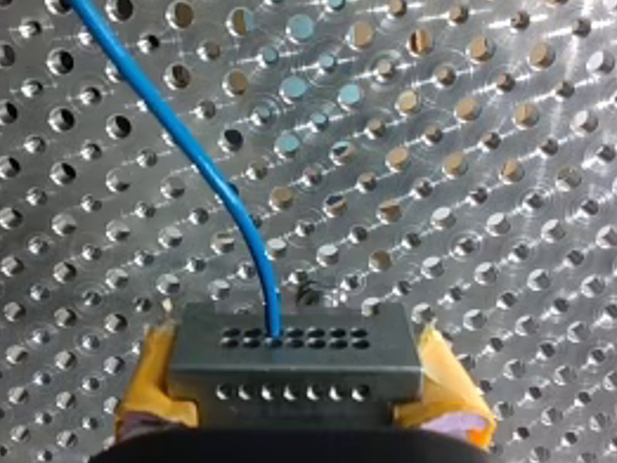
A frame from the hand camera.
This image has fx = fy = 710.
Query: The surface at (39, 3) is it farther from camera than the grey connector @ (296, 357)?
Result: yes
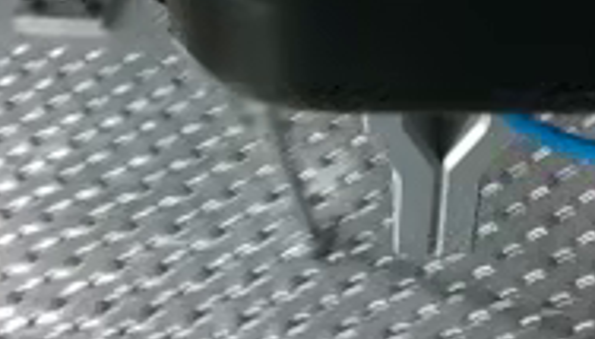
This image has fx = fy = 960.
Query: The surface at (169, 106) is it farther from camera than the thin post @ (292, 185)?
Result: yes
